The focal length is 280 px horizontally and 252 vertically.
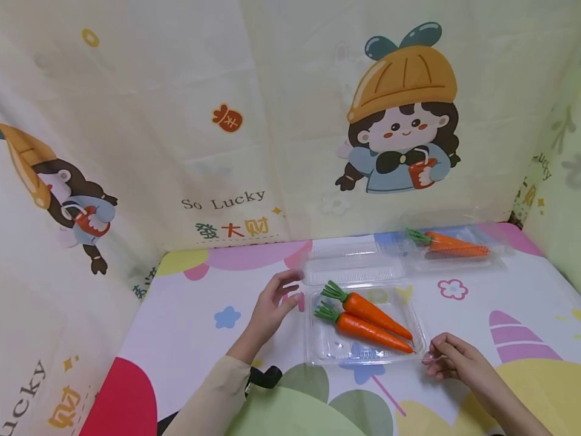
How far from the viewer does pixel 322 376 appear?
52.0 centimetres

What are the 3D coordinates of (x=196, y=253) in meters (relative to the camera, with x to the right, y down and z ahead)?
(-0.274, 0.115, 0.827)

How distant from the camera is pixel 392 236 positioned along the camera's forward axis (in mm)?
751

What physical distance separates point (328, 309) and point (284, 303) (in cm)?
13.6

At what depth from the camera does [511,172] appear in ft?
2.11

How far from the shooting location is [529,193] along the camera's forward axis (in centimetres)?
69.9

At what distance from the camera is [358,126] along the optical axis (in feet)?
1.90

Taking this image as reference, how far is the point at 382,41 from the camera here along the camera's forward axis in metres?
0.48

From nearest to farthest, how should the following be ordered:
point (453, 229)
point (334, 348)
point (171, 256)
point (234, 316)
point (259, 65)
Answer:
point (259, 65)
point (334, 348)
point (234, 316)
point (453, 229)
point (171, 256)

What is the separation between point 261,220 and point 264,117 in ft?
0.98

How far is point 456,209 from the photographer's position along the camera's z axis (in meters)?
0.70

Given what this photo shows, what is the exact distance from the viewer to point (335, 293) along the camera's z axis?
0.57 metres

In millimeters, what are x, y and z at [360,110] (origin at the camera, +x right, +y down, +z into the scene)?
(141, -240, 555)

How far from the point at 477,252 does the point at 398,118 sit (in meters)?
0.40

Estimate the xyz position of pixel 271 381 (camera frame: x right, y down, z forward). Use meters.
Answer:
(-0.032, 0.310, 0.479)

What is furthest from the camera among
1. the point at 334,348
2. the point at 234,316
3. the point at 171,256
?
the point at 171,256

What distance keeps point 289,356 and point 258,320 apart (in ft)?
0.43

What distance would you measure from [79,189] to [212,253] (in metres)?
0.35

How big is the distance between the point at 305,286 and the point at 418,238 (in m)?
0.30

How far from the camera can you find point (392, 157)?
62.5 centimetres

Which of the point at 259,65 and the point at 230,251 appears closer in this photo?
the point at 259,65

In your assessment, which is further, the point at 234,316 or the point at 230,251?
the point at 230,251

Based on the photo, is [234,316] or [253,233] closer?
[234,316]
